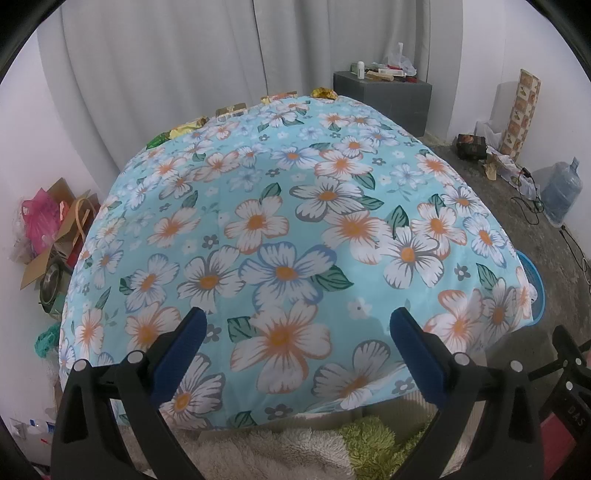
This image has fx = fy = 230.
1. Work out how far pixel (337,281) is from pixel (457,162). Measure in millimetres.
Roughly 1408 mm.
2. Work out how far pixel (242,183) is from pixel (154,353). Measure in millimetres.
Roughly 228 mm.
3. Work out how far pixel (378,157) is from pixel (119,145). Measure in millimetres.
Roughly 1172 mm.
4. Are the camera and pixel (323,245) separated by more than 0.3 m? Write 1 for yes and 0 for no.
0
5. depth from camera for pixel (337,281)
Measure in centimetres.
Close to 17.3 cm.
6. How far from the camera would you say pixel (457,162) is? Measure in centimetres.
It's about 106.0 cm away.
